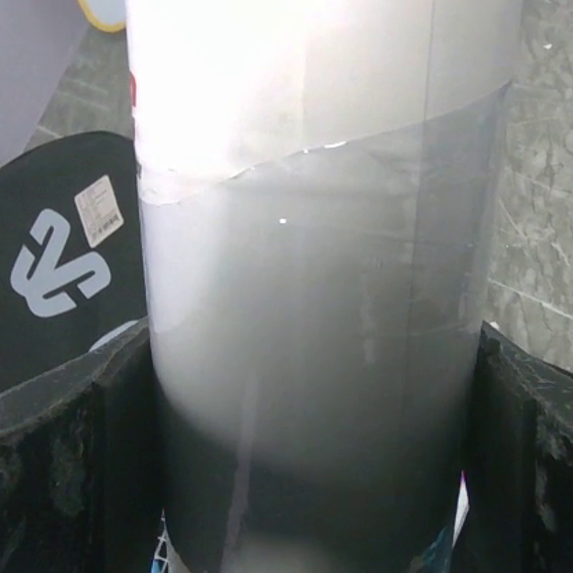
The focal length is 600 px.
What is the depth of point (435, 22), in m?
0.08
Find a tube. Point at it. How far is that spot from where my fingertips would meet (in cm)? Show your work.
Where the fingertips would meet: at (322, 316), depth ≈ 14.9 cm
Tube: at (321, 22), depth ≈ 7.6 cm
Ahead = object depth − fingertip depth = 7.6 − 14.9 = -7.3 cm
Right of the fingertips ≈ 0.3 cm
Down from the fingertips ≈ -4.6 cm
Straight-line distance = √(ahead² + right² + down²) = √((-7.3)² + 0.3² + (-4.6)²) = 8.6 cm
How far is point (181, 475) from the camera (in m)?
0.11
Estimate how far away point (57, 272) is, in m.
0.47
